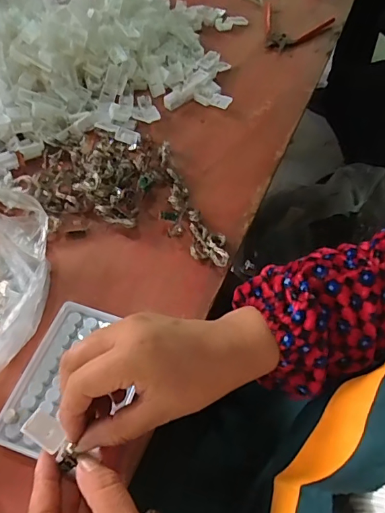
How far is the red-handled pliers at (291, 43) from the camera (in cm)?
71.5
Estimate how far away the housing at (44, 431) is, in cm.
28.6
